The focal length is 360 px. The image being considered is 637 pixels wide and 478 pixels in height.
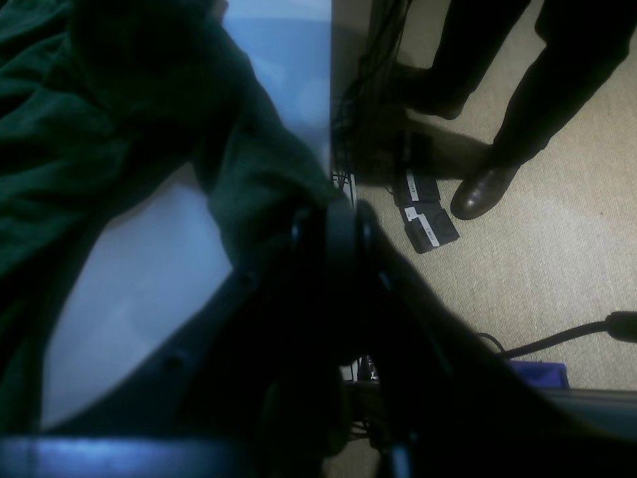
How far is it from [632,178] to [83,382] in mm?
1391

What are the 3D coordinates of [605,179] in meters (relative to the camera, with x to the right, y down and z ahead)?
(0.862, -0.179, 1.042)

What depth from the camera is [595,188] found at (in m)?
1.033

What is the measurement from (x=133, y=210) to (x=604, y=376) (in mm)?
1132

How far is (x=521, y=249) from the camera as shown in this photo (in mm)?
986

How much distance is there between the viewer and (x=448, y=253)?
99.9 cm

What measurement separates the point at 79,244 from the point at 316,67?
188 mm

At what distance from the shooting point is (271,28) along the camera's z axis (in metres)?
0.269

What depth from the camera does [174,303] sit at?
19.8 centimetres

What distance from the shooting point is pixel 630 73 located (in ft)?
3.810

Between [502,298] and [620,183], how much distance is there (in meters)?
0.528

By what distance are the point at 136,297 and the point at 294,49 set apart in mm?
198

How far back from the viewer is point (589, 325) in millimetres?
917

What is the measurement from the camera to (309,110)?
247mm

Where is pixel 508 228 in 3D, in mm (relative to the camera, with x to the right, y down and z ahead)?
(543, -30, 1006)

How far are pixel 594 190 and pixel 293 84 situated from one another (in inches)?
44.97

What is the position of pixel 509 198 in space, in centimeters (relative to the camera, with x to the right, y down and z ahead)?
(55.9, -12.0, 103.3)

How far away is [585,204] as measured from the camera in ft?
3.339
